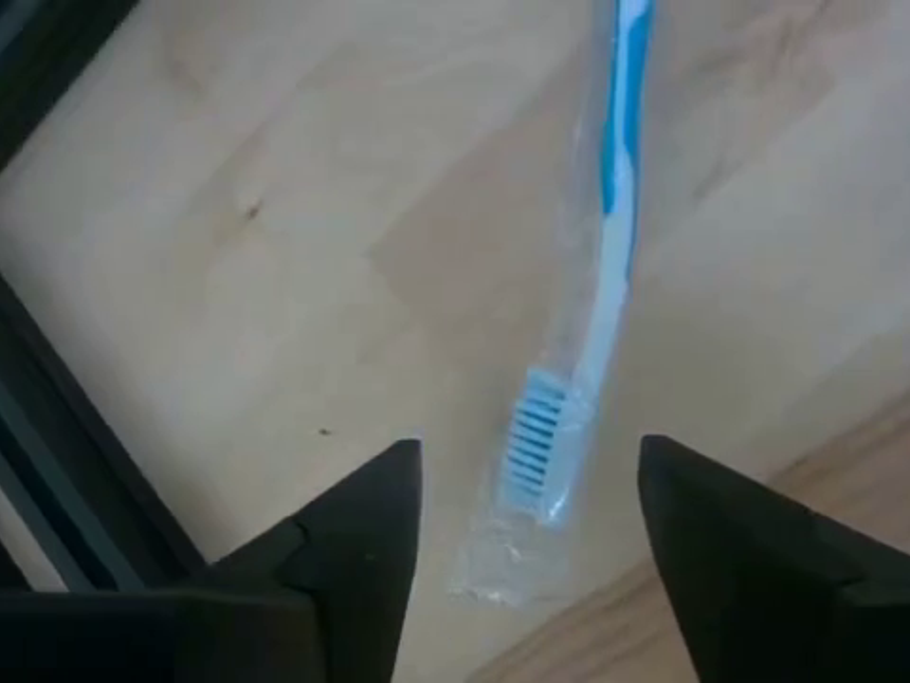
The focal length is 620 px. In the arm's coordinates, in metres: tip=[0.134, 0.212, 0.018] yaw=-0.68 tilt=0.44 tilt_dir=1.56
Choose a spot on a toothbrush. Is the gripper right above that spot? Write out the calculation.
Toothbrush: at (560, 399)
Going straight down, the gripper lands at: (566, 430)
Error right in the picture ~ -0.001 m
Error up in the picture ~ 0.007 m
Picture right, in the arm's axes = (cos(yaw), sin(yaw)) = (cos(-0.68), sin(-0.68)) = (0.778, -0.629)
Picture up, in the arm's axes = (-sin(yaw), cos(yaw)) = (0.629, 0.778)
Move = error right * picture right + error up * picture up = -0.001 * (0.778, -0.629) + 0.007 * (0.629, 0.778) = (0.004, 0.006) m
New position = tip + move = (0.134, 0.212) + (0.004, 0.006) = (0.138, 0.218) m
Length of the move = sqrt(0.004**2 + 0.006**2) = 0.007 m
Lined up (within 0.02 m)? 0.007 < 0.02, so yes
